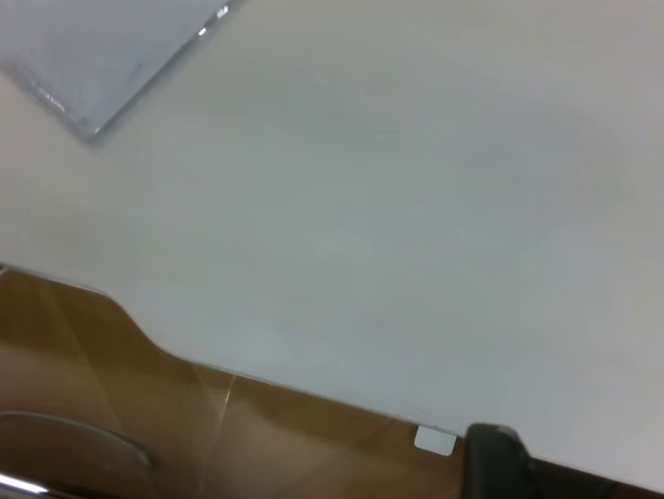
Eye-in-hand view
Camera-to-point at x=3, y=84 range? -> 46.8 centimeters
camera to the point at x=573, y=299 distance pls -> 44.5 centimeters
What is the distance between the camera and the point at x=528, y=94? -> 47.1 centimeters
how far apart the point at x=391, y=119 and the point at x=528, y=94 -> 8.5 centimeters
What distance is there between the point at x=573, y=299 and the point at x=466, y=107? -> 13.1 centimeters
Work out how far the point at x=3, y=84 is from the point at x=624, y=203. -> 38.0 centimeters
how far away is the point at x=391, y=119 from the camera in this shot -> 46.5 centimeters
